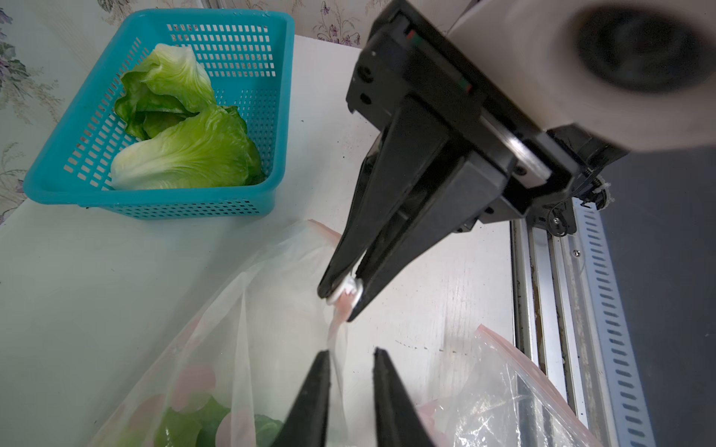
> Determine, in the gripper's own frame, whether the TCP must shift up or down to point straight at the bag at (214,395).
down
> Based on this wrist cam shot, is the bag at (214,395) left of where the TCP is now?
yes
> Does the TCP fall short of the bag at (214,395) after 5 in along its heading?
no
